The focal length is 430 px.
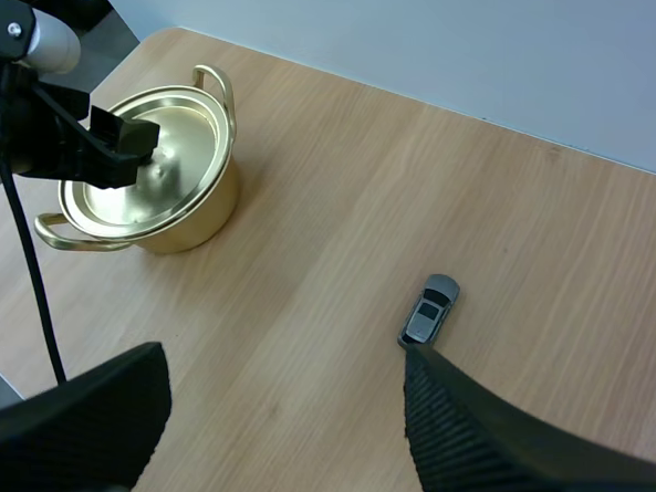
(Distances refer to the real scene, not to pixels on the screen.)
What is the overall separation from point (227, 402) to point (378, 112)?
12.44 inches

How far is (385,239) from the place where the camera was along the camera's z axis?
1.247 feet

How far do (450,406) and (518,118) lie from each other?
0.369 metres

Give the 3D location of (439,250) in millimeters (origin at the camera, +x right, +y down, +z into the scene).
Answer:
(95, 4, 364)

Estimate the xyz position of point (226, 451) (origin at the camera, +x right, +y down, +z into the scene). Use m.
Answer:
(-0.078, 0.159, 0.331)

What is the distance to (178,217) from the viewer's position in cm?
35.7

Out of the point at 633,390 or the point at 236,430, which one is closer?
the point at 633,390

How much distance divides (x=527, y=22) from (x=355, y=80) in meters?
0.205

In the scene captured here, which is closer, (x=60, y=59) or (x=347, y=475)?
(x=60, y=59)

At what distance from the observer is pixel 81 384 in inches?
3.37

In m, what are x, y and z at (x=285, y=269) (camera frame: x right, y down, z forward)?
(-0.038, 0.021, 0.390)

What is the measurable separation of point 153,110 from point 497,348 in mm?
381

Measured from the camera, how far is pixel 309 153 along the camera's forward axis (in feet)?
1.456

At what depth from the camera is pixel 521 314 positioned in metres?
0.326

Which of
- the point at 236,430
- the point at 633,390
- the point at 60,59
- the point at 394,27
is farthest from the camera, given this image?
the point at 394,27

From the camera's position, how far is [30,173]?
29.3cm

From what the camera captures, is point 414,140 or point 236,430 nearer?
point 236,430

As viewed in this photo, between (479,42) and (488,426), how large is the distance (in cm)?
34.7

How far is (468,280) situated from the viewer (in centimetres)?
34.7

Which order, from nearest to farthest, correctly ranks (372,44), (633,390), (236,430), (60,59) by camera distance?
(60,59)
(633,390)
(236,430)
(372,44)

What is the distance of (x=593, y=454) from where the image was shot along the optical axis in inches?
2.41

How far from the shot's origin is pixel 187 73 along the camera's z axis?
54.8 centimetres
